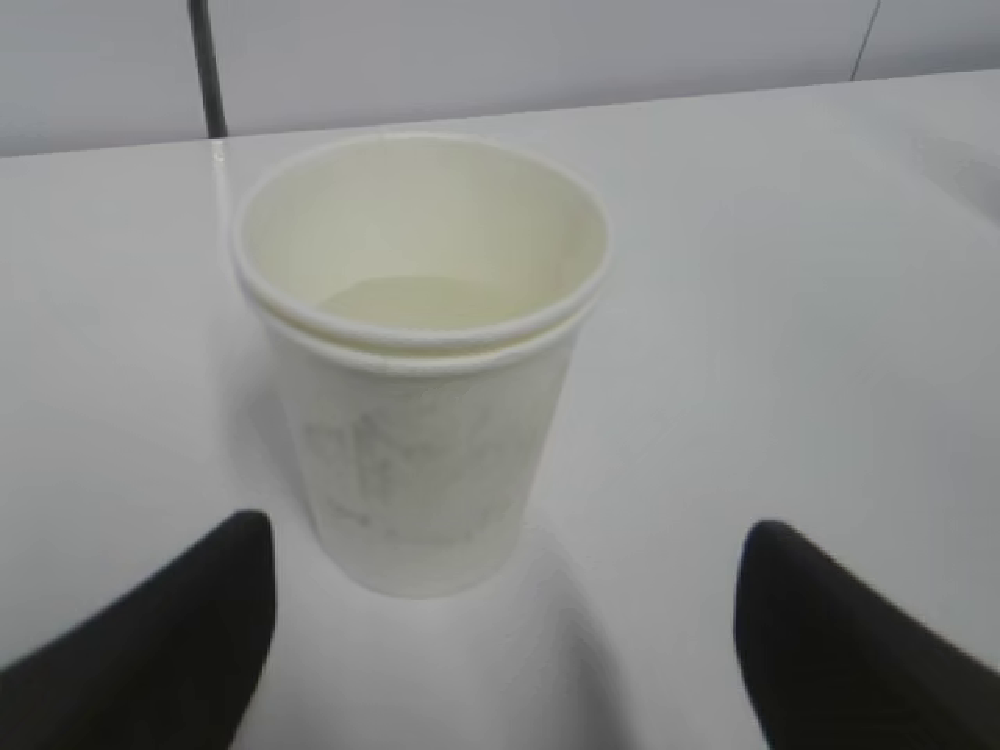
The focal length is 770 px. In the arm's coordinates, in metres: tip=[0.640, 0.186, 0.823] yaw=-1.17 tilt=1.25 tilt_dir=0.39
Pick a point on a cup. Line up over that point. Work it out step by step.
Cup: pixel (422, 274)
Where the gripper would land: (494, 712)
Gap right in the picture ≈ -0.021 m
Gap up in the picture ≈ 0.083 m
Picture right, in the arm's axes = (cos(yaw), sin(yaw)) = (cos(-1.17), sin(-1.17)) = (0.390, -0.921)
Picture up, in the arm's axes = (-sin(yaw), cos(yaw)) = (0.921, 0.390)
Move = gap right × picture right + gap up × picture up = -0.021 × (0.390, -0.921) + 0.083 × (0.921, 0.390) = (0.068, 0.052) m
New position = tip + move = (0.640, 0.186) + (0.068, 0.052) = (0.708, 0.238) m
Length of the move = √(0.068² + 0.052²) = 0.086 m
Lined up to begin with (within 0.02 m)? 0.086 ≥ 0.02, so no
